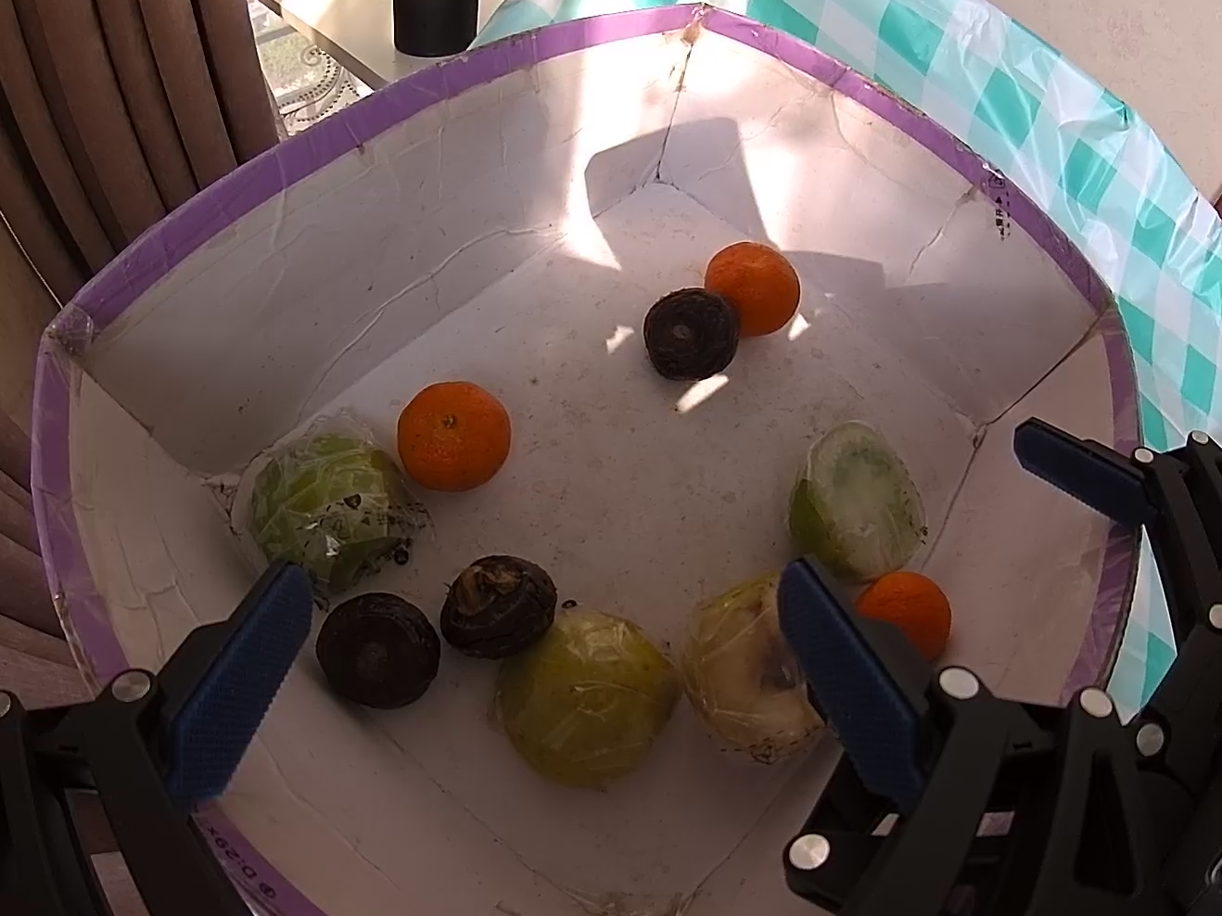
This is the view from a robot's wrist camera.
[INFO] straight-line distance the orange located at (453, 434) to the dark brown fruit located at (375, 643): 7.5cm
[INFO] the orange located at (453, 434) grip opening: 4.0cm
[INFO] distant one of the dark brown fruit located at (375, 643), the orange located at (453, 434): the orange
